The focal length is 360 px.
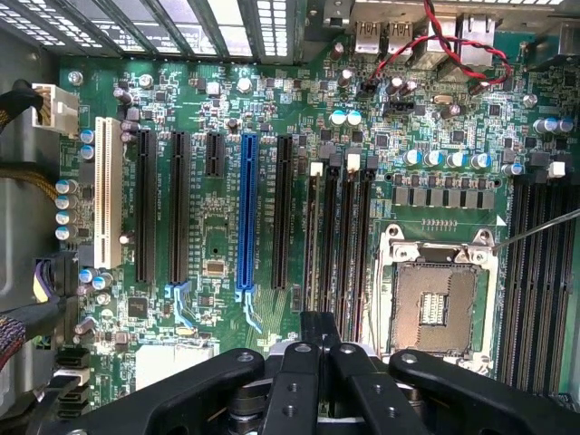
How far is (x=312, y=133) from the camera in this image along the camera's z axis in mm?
214

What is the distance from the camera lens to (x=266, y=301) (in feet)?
0.725

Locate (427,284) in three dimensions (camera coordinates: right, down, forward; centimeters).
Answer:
(8.4, 3.8, 21.8)

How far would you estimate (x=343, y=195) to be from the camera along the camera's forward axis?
21.3cm

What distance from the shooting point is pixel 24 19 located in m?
0.167

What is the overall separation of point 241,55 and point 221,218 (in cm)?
9.5

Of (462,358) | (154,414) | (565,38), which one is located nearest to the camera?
(154,414)

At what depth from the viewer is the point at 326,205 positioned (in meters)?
0.212

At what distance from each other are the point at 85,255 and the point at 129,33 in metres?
0.128

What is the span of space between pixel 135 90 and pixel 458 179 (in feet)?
0.661

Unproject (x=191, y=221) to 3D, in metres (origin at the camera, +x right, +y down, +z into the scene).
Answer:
(-0.060, 0.000, 0.217)

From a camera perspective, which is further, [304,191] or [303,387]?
[304,191]

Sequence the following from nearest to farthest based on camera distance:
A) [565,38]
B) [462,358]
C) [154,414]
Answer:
[154,414] < [565,38] < [462,358]

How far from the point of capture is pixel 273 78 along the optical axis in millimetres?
212

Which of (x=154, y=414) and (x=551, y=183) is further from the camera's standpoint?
(x=551, y=183)

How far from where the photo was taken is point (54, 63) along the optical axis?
209 mm

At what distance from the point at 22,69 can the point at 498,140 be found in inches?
10.84

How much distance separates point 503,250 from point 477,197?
3.9 centimetres

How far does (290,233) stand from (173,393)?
140mm

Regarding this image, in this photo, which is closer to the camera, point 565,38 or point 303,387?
point 303,387

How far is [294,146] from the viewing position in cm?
21.4

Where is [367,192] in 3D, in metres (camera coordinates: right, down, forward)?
(0.046, -0.017, 0.210)

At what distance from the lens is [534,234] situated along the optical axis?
213 mm
